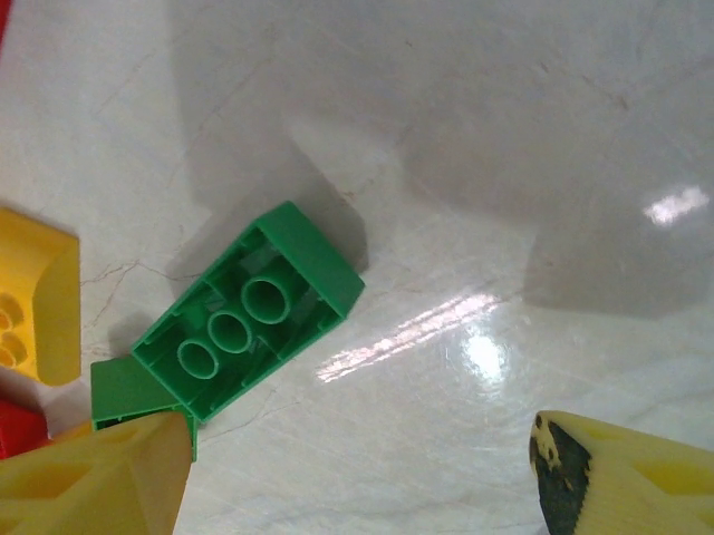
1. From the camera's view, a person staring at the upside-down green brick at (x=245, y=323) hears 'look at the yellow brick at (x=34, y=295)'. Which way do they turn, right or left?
left
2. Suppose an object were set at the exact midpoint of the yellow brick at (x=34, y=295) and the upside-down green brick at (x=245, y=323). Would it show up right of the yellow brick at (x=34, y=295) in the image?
yes
